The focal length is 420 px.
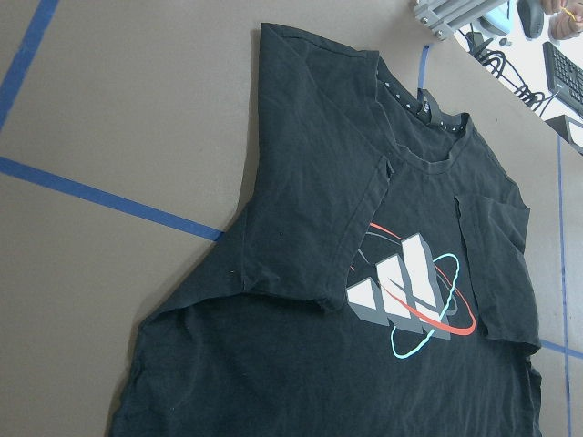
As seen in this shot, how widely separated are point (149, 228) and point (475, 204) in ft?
1.394

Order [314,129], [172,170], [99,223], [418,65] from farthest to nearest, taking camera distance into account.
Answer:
[418,65] > [314,129] > [172,170] > [99,223]

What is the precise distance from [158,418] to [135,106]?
8.95 inches

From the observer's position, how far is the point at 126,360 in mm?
291

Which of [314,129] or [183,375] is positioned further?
[314,129]

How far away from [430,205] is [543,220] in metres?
0.304

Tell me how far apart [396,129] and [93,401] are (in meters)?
0.413

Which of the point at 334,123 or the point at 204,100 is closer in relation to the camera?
the point at 204,100

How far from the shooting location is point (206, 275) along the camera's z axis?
0.325m

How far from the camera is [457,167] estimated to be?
1.869 ft

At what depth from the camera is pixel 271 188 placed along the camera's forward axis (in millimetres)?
380

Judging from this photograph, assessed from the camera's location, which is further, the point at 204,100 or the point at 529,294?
the point at 529,294

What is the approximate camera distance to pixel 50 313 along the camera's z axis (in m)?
0.268

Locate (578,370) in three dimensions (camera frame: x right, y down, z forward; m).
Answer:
(0.466, 0.243, 0.684)

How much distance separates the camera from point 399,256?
470 mm

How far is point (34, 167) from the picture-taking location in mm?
277

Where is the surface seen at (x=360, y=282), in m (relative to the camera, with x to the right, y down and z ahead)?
(0.069, 0.063, 0.429)

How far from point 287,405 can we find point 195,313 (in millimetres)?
113

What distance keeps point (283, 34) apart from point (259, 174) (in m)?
0.153

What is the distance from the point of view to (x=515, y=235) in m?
0.606

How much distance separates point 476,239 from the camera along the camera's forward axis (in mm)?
551

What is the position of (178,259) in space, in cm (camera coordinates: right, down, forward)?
(-8.7, 2.9, 32.5)

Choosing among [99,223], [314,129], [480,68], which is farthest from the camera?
[480,68]
